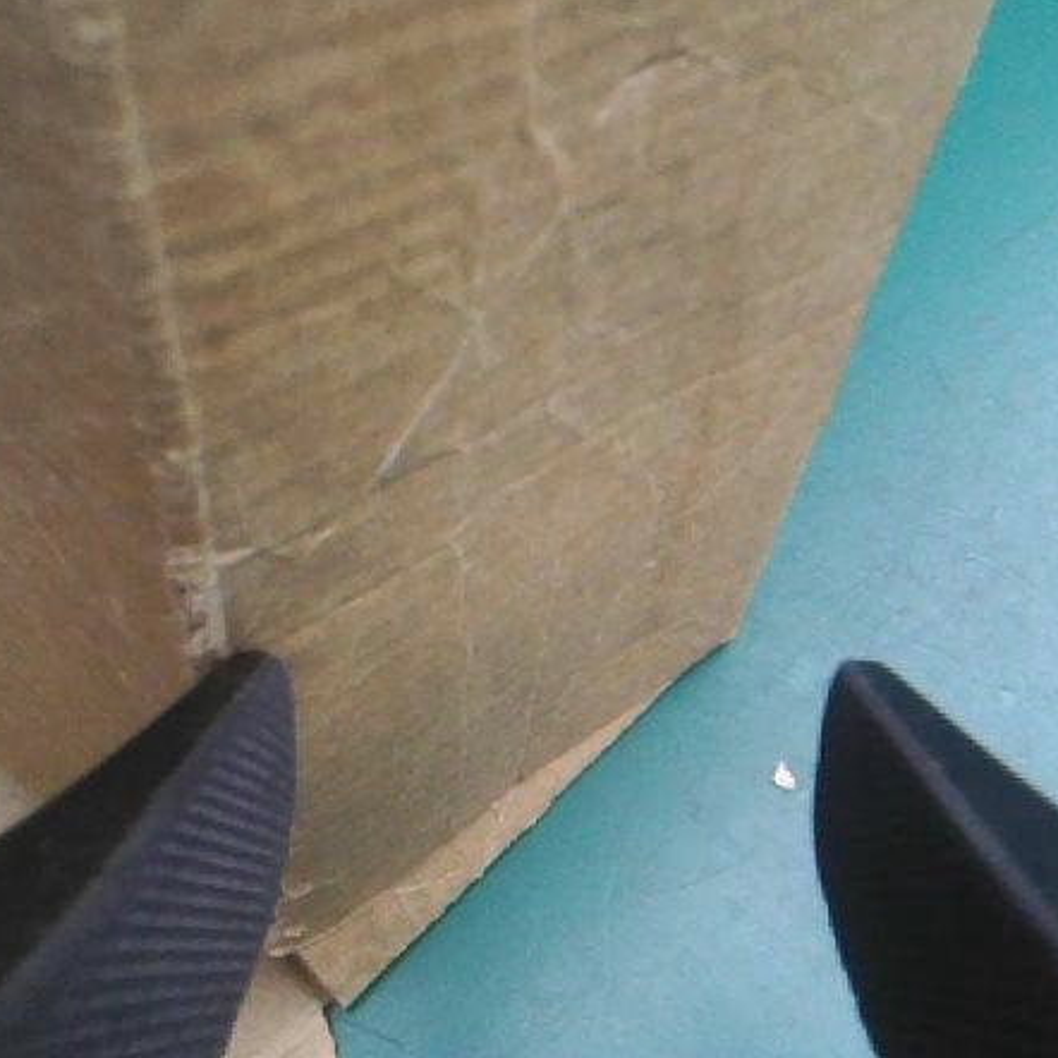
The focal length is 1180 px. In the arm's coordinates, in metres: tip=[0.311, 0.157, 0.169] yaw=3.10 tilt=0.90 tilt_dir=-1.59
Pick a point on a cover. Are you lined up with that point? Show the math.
Cover: pixel (544, 365)
Going straight down, the gripper lands at: (554, 900)
Gap right in the image ≈ -0.001 m
Gap up in the image ≈ 0.034 m
Image right, in the arm's axes = (cos(yaw), sin(yaw)) = (cos(3.10), sin(3.10)) = (-0.999, 0.042)
Image up, in the arm's axes = (-sin(yaw), cos(yaw)) = (-0.042, -0.999)
Move = gap right · image right + gap up · image up = -0.001 · (-0.999, 0.042) + 0.034 · (-0.042, -0.999) = (0.000, -0.034) m
New position = tip + move = (0.311, 0.157) + (0.000, -0.034) = (0.311, 0.123) m
Distance to move = √(0.000² + (-0.034)²) = 0.034 m
Lined up (within 0.02 m)? 0.034 ≥ 0.02, so no
